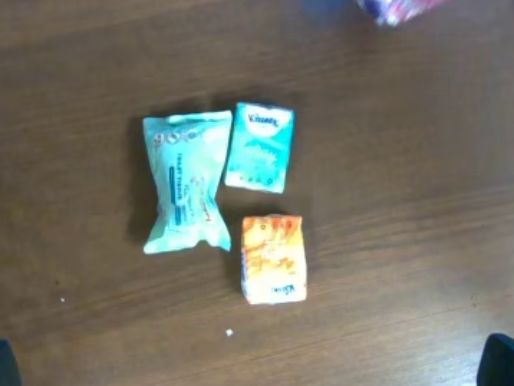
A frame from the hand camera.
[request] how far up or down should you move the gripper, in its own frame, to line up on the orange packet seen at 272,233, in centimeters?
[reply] It's 13.4 centimeters down.
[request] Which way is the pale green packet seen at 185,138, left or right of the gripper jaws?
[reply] Hmm, left.
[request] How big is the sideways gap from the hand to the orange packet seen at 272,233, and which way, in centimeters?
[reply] It's 1.6 centimeters right.
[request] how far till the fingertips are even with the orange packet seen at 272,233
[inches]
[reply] 11.1 inches from the fingertips.
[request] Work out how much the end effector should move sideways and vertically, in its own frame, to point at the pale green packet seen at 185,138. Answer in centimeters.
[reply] Move 5.7 centimeters left and 5.6 centimeters down.
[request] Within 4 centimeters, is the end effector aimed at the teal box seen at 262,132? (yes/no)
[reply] no
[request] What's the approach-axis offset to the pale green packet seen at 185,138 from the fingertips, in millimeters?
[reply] Estimated 307 millimeters.
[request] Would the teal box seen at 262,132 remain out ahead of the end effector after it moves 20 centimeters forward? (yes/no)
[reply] yes
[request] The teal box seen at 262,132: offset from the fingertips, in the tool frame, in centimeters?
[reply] It's 0.7 centimeters right, 5.7 centimeters down and 32.4 centimeters forward in the gripper's frame.
